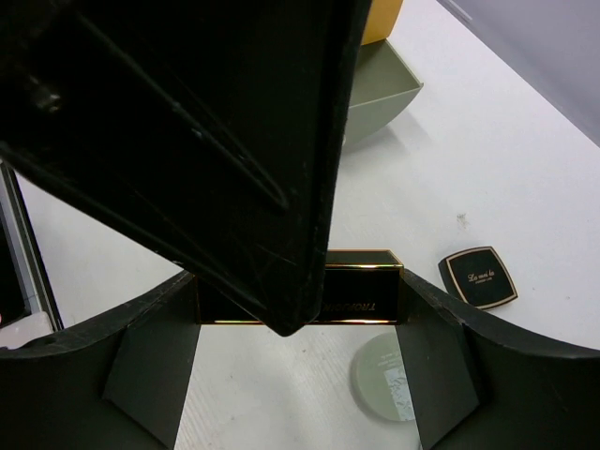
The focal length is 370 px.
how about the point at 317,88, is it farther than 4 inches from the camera no
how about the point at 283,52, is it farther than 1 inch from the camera yes
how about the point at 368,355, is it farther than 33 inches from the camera no
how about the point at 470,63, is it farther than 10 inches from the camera yes
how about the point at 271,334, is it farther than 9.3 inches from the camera yes
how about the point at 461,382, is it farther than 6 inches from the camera no
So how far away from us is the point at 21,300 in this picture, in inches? about 14.2 inches
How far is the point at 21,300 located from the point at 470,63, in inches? about 26.4 inches
